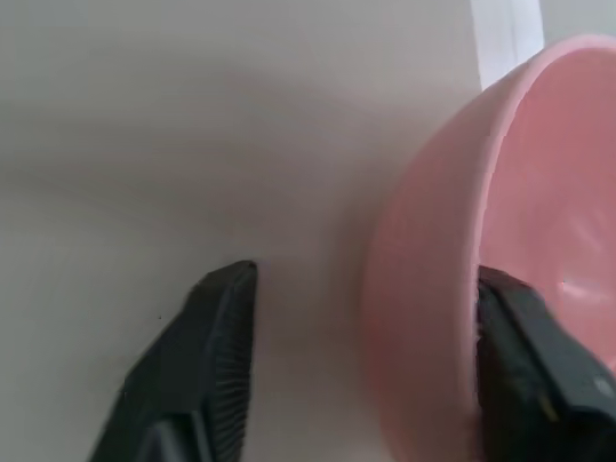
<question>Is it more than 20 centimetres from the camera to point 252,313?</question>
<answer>no</answer>
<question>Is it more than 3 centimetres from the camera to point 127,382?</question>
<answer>yes</answer>
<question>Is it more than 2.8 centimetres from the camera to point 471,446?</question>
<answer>yes</answer>
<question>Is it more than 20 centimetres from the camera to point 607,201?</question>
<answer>no</answer>
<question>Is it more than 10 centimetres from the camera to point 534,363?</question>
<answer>no</answer>
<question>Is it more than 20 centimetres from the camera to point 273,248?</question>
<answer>no</answer>
